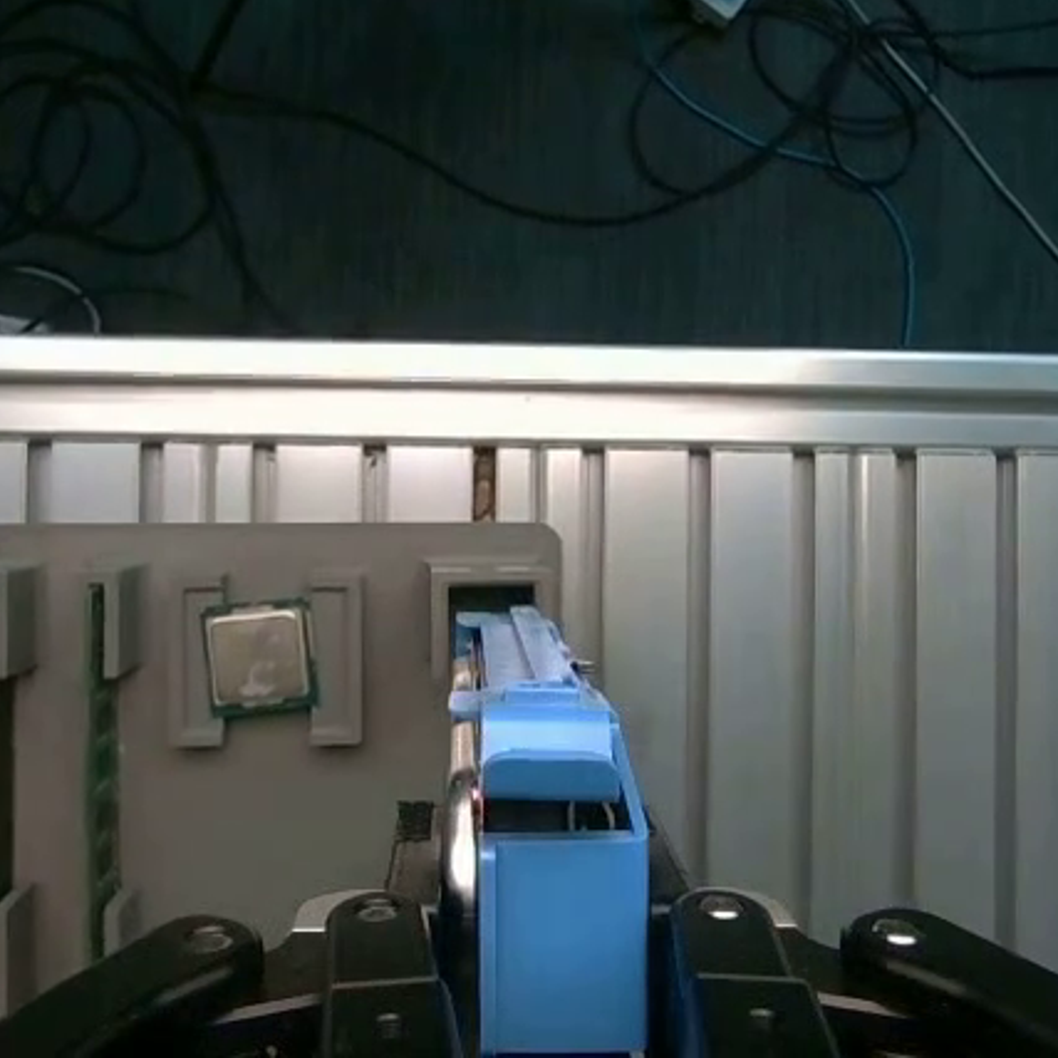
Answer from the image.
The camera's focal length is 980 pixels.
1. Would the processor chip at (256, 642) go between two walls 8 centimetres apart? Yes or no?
Yes.
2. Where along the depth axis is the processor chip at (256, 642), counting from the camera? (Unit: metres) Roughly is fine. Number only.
0.34
